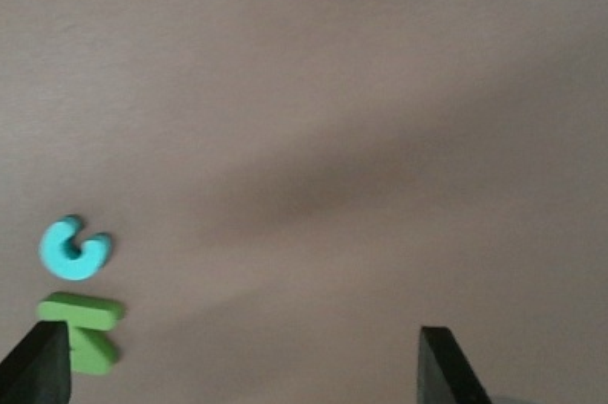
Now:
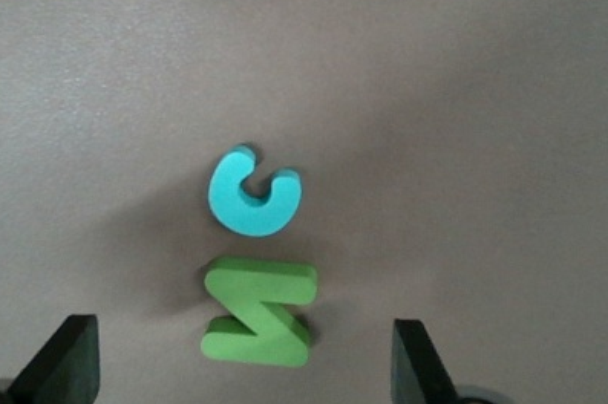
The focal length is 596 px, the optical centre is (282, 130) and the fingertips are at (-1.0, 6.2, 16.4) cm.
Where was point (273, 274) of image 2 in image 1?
[83, 307]
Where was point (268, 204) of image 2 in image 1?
[82, 258]
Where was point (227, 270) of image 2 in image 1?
[52, 302]
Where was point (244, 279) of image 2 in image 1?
[63, 310]
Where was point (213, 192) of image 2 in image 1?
[43, 248]
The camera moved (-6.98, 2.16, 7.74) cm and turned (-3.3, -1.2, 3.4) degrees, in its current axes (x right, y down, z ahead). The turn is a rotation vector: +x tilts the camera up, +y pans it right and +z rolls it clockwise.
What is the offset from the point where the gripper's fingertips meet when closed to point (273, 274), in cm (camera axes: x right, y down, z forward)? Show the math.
In image 1: (83, 307)
Lens distortion: small
With the camera's turn undone = (83, 307) rotated by (3.3, 1.2, -3.4) degrees = (109, 280)
Disparity in x = 109 - 273 = -164 px
Pixels from centre = 109 - 282 = -173 px
Depth = (focal length * move right - pixels from centre * move ahead) / disparity = (596 * (-6.98) - (-173) * 7.74) / (-164) = (-4160.08 - (-1339.02)) / (-164) = -2821.06 / (-164) = 17.2 cm
Right of the camera = (x - centre x) * depth / focal length = (273 - 282) * 17.2 / 596 = -0.3 cm
Down from the camera = (y - centre y) * depth / focal length = (274 - 130) * 17.2 / 596 = 4.2 cm
From the fingertips = (right, down, depth) - fingertips = (-0.3, 4.2, 17.2) - (-1.0, 6.2, 16.4) = (0.7, -2.0, 0.8) cm
Would the fingertips close on that exact spot? no
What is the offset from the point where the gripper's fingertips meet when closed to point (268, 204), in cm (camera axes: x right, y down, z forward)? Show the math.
In image 1: (82, 258)
Lens distortion: small
With the camera's turn undone = (82, 258) rotated by (3.3, 1.2, -3.4) degrees = (105, 233)
Disparity in x = 105 - 268 = -163 px
Pixels from centre = 105 - 282 = -177 px
Depth = (focal length * move right - pixels from centre * move ahead) / disparity = (596 * (-6.98) - (-177) * 7.74) / (-163) = (-4160.08 - (-1369.98)) / (-163) = -2790.1 / (-163) = 17.1 cm
Right of the camera = (x - centre x) * depth / focal length = (268 - 282) * 17.1 / 596 = -0.4 cm
Down from the camera = (y - centre y) * depth / focal length = (204 - 130) * 17.1 / 596 = 2.1 cm
From the fingertips = (right, down, depth) - fingertips = (-0.4, 2.1, 17.1) - (-1.0, 6.2, 16.4) = (0.6, -4.1, 0.7) cm
Would the fingertips close on that exact spot? no
